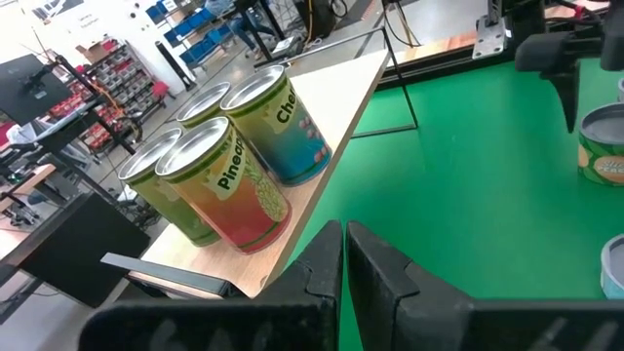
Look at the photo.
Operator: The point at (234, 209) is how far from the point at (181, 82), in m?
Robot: 5.690
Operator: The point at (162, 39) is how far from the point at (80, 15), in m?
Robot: 1.046
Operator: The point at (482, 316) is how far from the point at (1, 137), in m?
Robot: 4.671
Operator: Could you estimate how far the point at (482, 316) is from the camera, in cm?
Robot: 3.5
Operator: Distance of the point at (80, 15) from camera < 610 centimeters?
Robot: Yes
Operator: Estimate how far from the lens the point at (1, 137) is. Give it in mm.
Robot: 3294
